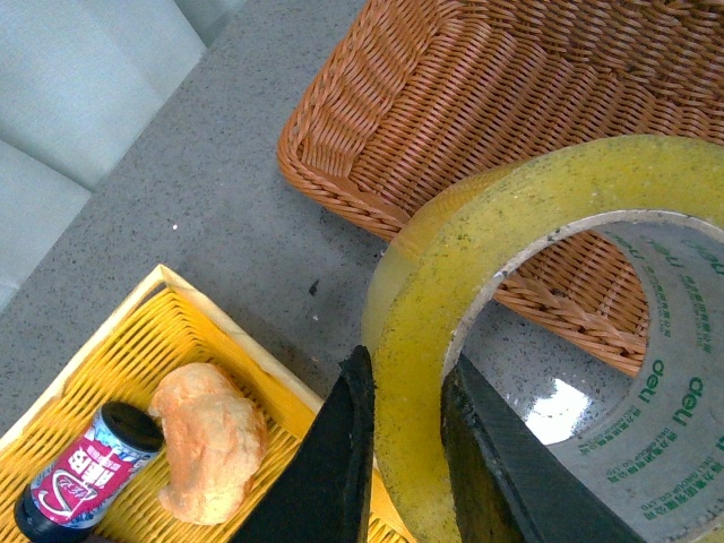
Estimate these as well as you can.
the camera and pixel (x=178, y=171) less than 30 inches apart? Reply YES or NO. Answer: YES
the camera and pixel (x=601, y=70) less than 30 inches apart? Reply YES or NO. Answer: YES
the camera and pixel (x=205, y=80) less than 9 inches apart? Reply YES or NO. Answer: NO
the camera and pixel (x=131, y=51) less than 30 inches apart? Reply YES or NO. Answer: YES
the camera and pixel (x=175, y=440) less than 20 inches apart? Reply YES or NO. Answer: YES
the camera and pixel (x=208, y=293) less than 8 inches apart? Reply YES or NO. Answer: NO
